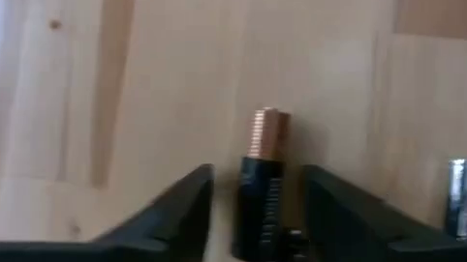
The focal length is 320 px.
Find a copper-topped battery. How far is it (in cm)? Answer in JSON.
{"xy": [271, 121], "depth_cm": 9.4}
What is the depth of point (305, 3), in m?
0.101
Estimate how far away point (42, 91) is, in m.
0.105
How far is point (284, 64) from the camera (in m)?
0.100
